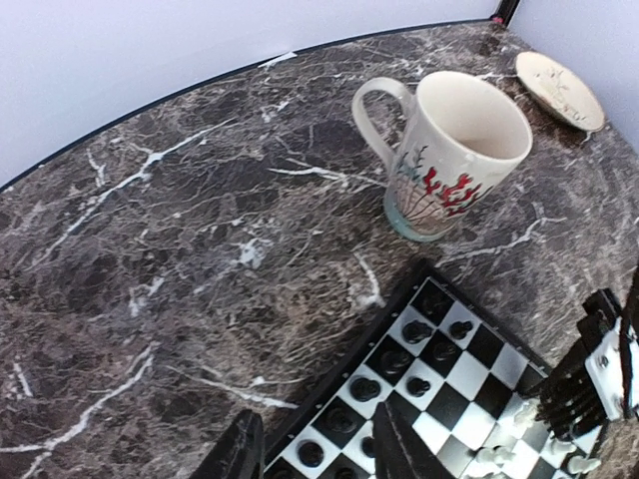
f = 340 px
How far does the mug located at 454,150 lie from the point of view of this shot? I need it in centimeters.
19.9 cm.
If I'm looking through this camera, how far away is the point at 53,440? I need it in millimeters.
212 mm.
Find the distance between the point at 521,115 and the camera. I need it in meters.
0.218 m.
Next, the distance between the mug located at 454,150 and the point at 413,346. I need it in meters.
0.155 m.
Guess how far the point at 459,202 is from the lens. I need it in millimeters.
243 mm.
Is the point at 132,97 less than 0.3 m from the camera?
No.
